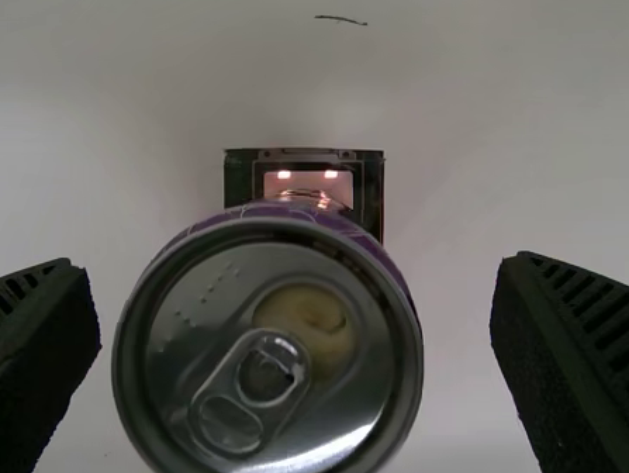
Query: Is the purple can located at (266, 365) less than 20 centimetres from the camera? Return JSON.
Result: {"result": true}
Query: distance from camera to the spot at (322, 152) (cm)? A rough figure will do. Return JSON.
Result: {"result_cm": 24}
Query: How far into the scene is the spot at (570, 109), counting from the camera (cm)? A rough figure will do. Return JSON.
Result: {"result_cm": 24}
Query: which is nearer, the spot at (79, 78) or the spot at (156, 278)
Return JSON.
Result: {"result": "spot at (156, 278)"}
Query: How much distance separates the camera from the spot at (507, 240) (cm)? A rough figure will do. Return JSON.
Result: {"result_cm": 24}
